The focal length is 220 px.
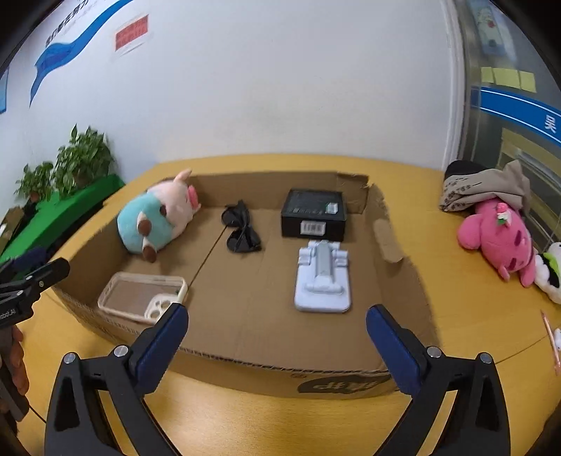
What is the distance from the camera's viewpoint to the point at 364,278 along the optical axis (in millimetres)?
277

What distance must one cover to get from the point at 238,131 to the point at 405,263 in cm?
74.2

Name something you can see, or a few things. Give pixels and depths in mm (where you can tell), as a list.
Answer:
- tabletop (466, 280)
- pink plush (501, 234)
- plush pig (158, 217): 305 mm
- white stand (322, 280): 247 mm
- black box (314, 217): 318 mm

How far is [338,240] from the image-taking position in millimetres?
335

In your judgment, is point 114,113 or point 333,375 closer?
point 333,375

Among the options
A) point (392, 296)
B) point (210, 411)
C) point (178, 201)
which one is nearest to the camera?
point (210, 411)

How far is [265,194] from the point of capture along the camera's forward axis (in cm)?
42.3

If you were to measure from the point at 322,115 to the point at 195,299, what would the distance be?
70.7 centimetres

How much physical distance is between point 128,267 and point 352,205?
17.08 inches

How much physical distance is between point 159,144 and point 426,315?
1036mm

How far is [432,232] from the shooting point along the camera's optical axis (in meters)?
0.362

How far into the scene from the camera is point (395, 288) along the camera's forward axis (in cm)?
22.0

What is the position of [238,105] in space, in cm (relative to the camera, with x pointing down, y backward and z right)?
(-49.4, -66.2, -14.0)

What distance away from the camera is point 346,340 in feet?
0.685

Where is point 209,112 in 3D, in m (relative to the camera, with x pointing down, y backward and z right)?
(-0.489, -0.686, -0.255)

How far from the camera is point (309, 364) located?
0.622 feet

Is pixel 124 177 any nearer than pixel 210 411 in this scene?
No

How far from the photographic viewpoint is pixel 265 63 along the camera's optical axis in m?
0.549
